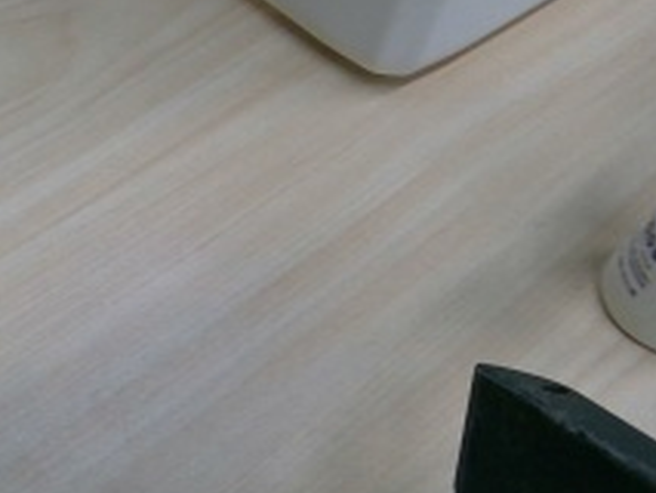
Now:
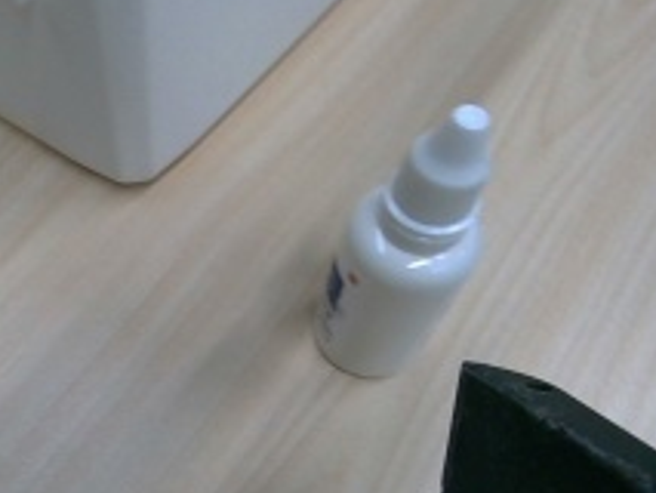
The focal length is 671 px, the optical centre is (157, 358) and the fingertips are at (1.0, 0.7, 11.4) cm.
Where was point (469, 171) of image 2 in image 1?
out of view
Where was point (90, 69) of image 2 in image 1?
out of view
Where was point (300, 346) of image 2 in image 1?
[578, 300]
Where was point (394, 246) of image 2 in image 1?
out of view
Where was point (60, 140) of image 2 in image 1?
[305, 13]
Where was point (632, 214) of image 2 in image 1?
out of view
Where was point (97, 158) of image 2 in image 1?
[350, 38]
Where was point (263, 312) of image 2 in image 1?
[531, 252]
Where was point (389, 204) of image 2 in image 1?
out of view
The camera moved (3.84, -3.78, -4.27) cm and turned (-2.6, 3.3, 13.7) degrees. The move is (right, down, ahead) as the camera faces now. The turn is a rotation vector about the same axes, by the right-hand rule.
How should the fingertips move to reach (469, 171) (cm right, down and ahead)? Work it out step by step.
Match in image 1: out of view, so can't triangulate
Depth ~ 12.7 cm
Right of the camera = (x - centre x) * depth / focal length = (469 - 157) * 12.7 / 671 = 5.9 cm
Down from the camera = (y - centre y) * depth / focal length = (171 - 358) * 12.7 / 671 = -3.5 cm
Offset = (right, down, depth) - fingertips = (5.9, -3.5, 12.7) - (1.0, 0.7, 11.4) = (4.9, -4.2, 1.3) cm
Between the fingers? no
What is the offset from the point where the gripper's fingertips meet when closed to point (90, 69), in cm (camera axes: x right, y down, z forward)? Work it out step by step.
Match in image 1: out of view, so can't triangulate
Depth ~ 17.8 cm
Right of the camera = (x - centre x) * depth / focal length = (90 - 157) * 17.8 / 671 = -1.8 cm
Down from the camera = (y - centre y) * depth / focal length = (69 - 358) * 17.8 / 671 = -7.7 cm
Offset = (right, down, depth) - fingertips = (-1.8, -7.7, 17.8) - (1.0, 0.7, 11.4) = (-2.8, -8.4, 6.4) cm
Between the fingers? no
